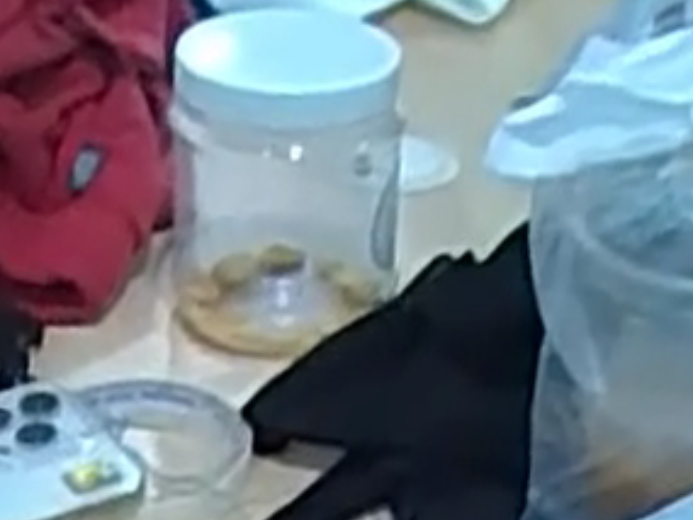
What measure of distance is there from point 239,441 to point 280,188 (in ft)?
0.524

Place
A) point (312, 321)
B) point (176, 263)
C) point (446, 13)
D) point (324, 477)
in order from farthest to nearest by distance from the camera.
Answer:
1. point (446, 13)
2. point (176, 263)
3. point (312, 321)
4. point (324, 477)

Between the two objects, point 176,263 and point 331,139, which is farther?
point 176,263

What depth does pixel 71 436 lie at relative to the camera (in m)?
0.675

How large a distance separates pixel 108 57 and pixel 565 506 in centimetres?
30.6

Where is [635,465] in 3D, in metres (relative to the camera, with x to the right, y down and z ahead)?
(0.096, 0.068, 0.598)

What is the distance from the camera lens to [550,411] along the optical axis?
61.6 cm

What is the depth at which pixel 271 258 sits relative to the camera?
82.4cm

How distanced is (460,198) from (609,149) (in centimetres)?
35.5

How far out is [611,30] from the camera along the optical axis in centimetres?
59.5

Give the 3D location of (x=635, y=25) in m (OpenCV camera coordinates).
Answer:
(0.093, -0.076, 0.580)

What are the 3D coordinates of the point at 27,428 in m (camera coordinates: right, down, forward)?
(-0.116, 0.062, 0.671)

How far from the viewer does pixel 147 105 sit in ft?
2.684

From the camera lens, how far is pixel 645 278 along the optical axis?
58.2 centimetres

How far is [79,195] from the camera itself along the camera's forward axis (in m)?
0.794

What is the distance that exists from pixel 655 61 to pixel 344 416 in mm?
204

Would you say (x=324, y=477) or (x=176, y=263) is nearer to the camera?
(x=324, y=477)

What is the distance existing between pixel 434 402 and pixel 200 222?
0.202 meters

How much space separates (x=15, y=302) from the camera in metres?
0.775

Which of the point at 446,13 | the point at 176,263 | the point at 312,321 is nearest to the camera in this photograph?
the point at 312,321

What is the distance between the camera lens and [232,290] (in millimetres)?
808

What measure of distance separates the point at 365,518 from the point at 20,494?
123 mm

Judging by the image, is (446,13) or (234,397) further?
(446,13)
